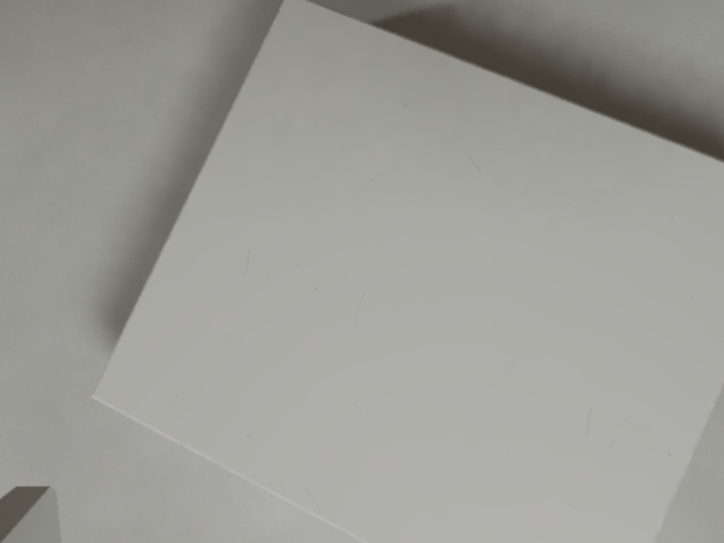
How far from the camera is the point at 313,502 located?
8.11 inches

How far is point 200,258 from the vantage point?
218 millimetres

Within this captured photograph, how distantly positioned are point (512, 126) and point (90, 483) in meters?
0.154

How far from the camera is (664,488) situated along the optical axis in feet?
0.638

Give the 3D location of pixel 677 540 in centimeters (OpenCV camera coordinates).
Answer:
(8.0, 6.8, 22.2)

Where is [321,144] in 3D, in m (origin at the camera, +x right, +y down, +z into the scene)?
(-0.010, -0.032, 0.217)

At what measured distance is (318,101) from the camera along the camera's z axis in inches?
8.62

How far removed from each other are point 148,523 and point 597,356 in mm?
132

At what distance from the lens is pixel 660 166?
8.03 inches

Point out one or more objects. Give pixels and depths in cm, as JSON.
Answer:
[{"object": "box", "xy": [450, 315], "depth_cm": 20.7}]

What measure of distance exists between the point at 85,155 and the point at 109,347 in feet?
0.194

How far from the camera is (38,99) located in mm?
267

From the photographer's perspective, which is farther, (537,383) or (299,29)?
(299,29)

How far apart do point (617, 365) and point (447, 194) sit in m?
0.056

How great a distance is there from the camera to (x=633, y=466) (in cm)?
19.6

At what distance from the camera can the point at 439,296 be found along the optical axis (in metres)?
0.208
